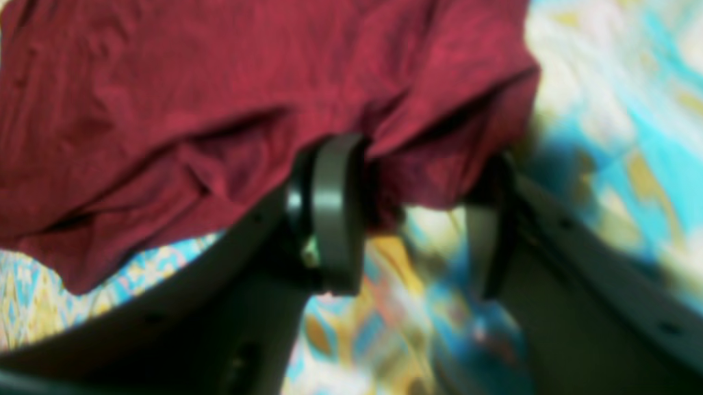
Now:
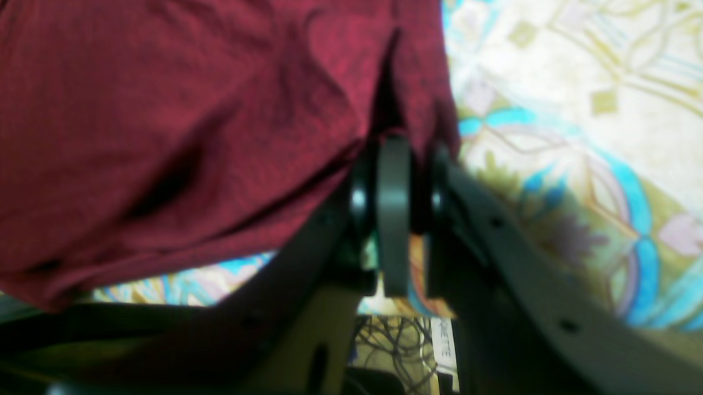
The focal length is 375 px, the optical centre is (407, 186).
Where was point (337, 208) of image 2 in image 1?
on the gripper
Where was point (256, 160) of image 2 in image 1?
out of view
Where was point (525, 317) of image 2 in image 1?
on the gripper
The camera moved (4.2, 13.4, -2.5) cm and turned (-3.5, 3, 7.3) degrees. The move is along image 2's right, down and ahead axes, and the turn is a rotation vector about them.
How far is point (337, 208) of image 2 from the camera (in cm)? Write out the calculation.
Match in image 1: it moves with the camera, so can't triangulate
Estimated depth ≈ 9.0 cm
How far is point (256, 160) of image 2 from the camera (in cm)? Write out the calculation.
Match in image 1: out of view, so can't triangulate
Estimated depth ≈ 15.7 cm
